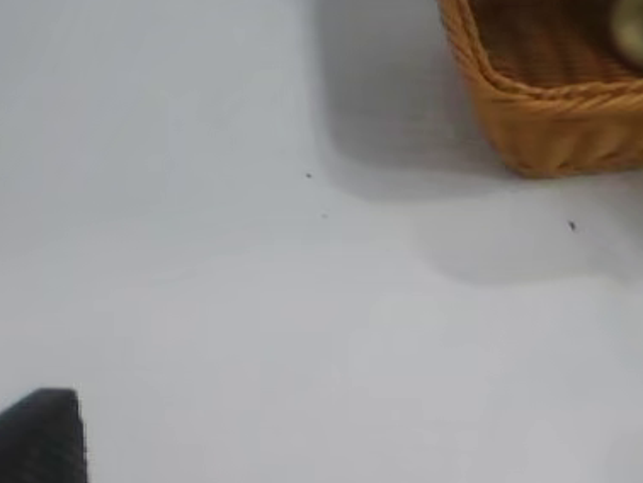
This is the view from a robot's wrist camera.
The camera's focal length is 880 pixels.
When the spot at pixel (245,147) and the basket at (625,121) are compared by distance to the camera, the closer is the basket at (625,121).
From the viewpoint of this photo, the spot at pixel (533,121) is 371 mm away.
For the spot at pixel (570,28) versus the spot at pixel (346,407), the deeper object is the spot at pixel (570,28).
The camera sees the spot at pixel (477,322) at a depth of 383 mm.
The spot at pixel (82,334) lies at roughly 393 mm from the camera.
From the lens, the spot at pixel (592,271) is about 395 mm away.
